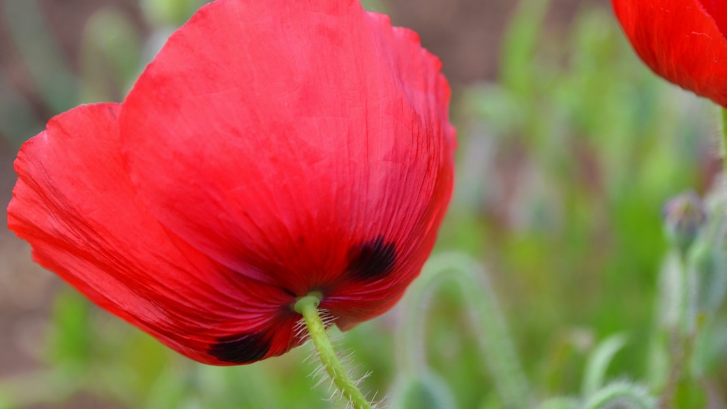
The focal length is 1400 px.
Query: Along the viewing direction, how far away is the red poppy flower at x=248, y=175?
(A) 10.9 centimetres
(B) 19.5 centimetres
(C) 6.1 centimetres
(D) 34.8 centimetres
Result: (B) 19.5 centimetres
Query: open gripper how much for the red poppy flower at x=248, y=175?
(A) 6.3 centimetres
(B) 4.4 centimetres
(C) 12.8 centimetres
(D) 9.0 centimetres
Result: (A) 6.3 centimetres
